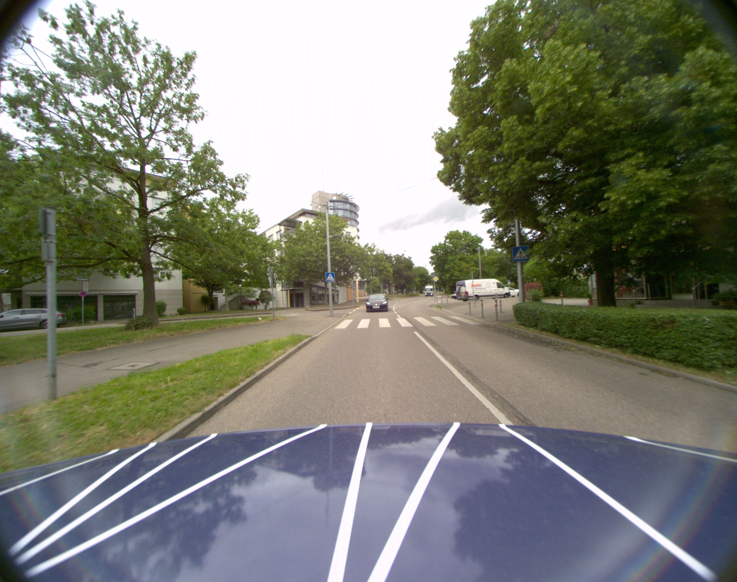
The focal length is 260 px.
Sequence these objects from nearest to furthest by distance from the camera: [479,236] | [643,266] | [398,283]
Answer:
[643,266] → [479,236] → [398,283]

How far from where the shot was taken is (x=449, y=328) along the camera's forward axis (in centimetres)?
1101

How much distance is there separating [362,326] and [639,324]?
9708mm

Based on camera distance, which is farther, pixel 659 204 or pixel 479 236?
pixel 479 236

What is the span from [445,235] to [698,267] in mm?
55064

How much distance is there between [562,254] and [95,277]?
38026mm

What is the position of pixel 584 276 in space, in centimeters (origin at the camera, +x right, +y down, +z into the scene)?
(646, -52, 780)

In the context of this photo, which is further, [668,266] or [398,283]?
[398,283]

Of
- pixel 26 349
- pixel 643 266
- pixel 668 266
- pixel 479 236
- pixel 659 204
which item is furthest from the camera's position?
pixel 479 236

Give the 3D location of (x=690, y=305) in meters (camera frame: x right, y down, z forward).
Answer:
(12.41, 0.46, 10.02)

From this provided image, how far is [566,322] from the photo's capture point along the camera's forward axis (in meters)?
6.83

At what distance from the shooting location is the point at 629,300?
12.5 metres

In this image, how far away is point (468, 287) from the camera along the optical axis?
29.1 meters

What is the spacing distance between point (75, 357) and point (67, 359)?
16 centimetres

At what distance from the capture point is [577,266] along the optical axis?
23.5 feet

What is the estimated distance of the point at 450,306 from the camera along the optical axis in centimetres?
2253

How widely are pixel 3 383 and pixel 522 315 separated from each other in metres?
13.6

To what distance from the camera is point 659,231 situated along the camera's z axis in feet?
16.2

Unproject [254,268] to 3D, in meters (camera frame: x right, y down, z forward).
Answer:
(-12.40, -2.71, 27.80)

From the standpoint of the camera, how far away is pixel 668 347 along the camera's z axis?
4.56 m

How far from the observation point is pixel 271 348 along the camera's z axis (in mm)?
7179

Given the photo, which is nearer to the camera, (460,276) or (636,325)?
(636,325)

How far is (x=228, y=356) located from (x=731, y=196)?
1014 centimetres
